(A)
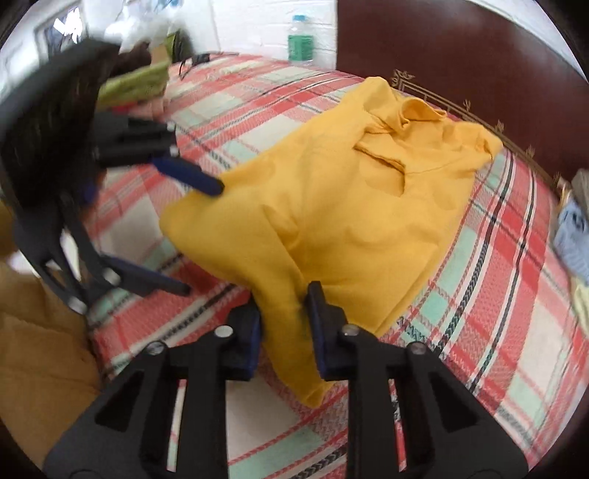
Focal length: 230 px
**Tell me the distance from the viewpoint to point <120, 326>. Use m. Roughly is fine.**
0.14 metres

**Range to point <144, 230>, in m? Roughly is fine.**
0.19 metres

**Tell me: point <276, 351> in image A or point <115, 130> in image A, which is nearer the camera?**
Point <276, 351> in image A

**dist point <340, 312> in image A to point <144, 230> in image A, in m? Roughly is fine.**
0.19 metres

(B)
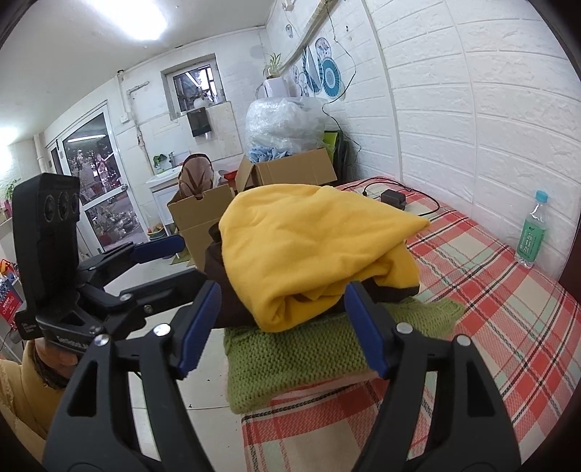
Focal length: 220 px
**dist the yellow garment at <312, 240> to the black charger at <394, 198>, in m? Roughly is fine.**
0.47 metres

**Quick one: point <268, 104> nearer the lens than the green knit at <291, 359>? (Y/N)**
N

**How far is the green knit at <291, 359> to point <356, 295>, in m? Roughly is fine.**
0.09 metres

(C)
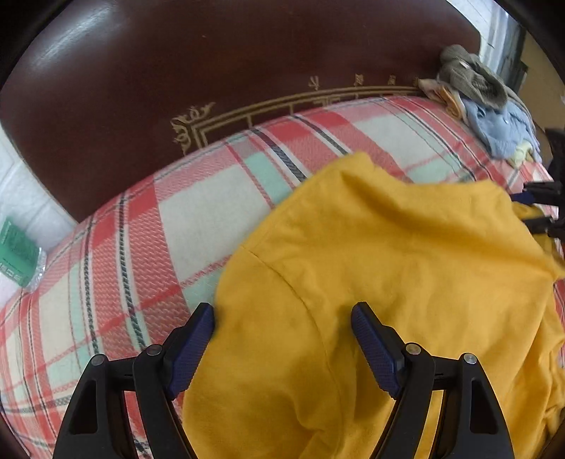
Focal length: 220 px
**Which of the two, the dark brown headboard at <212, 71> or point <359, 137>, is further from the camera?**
Point <359, 137>

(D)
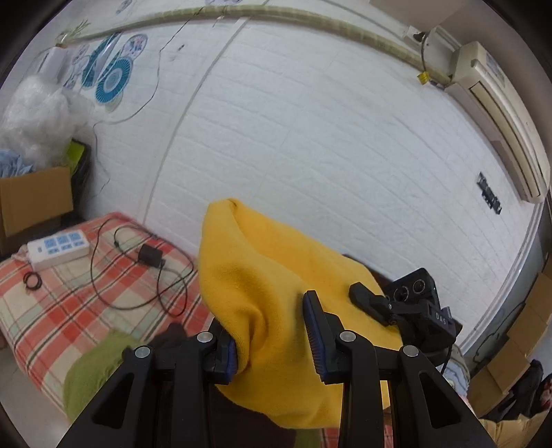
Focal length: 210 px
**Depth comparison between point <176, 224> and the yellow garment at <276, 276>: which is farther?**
Point <176, 224>

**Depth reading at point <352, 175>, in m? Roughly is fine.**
0.57 metres

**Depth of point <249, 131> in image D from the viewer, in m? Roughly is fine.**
0.54 metres

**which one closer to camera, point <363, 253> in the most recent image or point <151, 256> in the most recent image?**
Point <151, 256> in the most recent image

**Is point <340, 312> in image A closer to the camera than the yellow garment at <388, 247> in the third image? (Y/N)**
Y

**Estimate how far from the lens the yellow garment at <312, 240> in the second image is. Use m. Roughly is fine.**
0.18 metres

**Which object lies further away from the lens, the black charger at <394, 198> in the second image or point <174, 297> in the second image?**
The black charger at <394, 198> in the second image

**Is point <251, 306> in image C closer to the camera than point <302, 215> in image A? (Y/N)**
Y

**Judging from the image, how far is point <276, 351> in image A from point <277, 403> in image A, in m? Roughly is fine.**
0.05 metres

